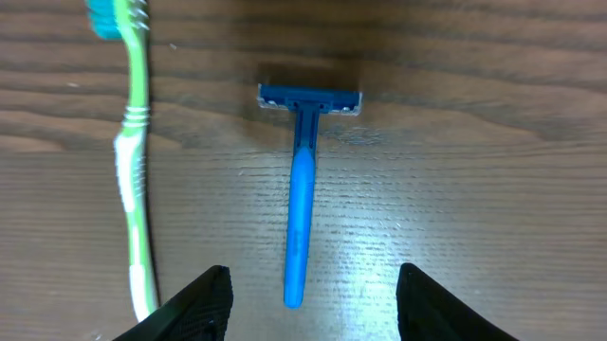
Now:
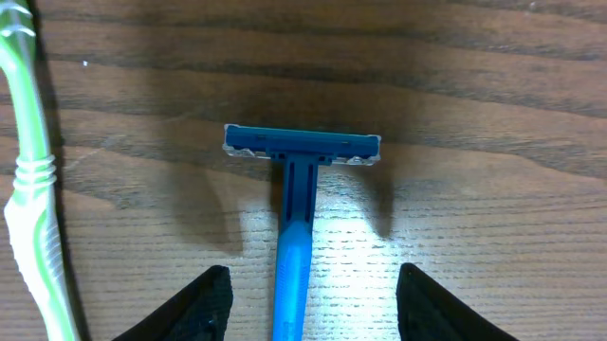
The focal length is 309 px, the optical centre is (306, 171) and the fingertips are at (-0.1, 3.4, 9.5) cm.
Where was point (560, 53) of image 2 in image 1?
[487, 38]
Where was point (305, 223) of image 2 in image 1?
[310, 148]
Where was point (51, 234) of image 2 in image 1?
[140, 162]
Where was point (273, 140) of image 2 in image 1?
[289, 93]
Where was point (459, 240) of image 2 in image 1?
[427, 179]
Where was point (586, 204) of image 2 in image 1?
[523, 152]
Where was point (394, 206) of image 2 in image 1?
[376, 150]
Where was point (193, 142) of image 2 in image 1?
[237, 99]
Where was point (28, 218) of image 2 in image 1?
[130, 147]
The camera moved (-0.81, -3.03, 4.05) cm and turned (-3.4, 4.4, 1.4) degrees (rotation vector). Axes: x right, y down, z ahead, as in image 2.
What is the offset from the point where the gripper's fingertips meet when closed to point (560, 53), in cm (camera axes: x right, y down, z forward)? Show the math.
Match in image 1: (487, 38)
Lens distortion: small
Without the rotation = (487, 38) rotated by (3.4, -4.4, -1.4) degrees = (457, 18)
Disparity in x = 457 − 560 = -103 px
Pixels from centre = 457 − 306 = 151 px
Depth = (focal length × move right − pixels from centre × move ahead) ÷ disparity = (309 × (-0.81) − 151 × 4.05) ÷ (-103) = (-250.29 − 611.55) ÷ (-103) = -861.84 ÷ (-103) = 8.4 cm
Right of the camera = (x − centre x) × depth ÷ focal length = (560 − 306) × 8.4 ÷ 309 = 6.9 cm
Down from the camera = (y − centre y) × depth ÷ focal length = (53 − 171) × 8.4 ÷ 309 = -3.2 cm
From the fingertips = (right, down, depth) − fingertips = (6.9, -3.2, 8.4) − (-0.1, 3.4, 9.5) = (7.0, -6.6, -1.1) cm
Is that point where the fingertips would close? no
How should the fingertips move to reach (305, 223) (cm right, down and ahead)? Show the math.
Match in image 1: (310, 148)
Lens distortion: small
Without the rotation = (310, 148) rotated by (3.4, -4.4, -1.4) degrees = (285, 130)
Disparity in y = 130 − 223 = -93 px
Pixels from centre = 130 − 171 = -41 px
Depth = (focal length × move down − pixels from centre × move ahead) ÷ disparity = (309 × (-3.03) − (-41) × 4.05) ÷ (-93) = (-936.27 − (-166.05)) ÷ (-93) = -770.22 ÷ (-93) = 8.3 cm
Right of the camera = (x − centre x) × depth ÷ focal length = (305 − 306) × 8.3 ÷ 309 = 0.0 cm
Down from the camera = (y − centre y) × depth ÷ focal length = (223 − 171) × 8.3 ÷ 309 = 1.4 cm
From the fingertips = (right, down, depth) − fingertips = (0.0, 1.4, 8.3) − (-0.1, 3.4, 9.5) = (0.1, -2.0, -1.2) cm
Is that point where the fingertips would close? no
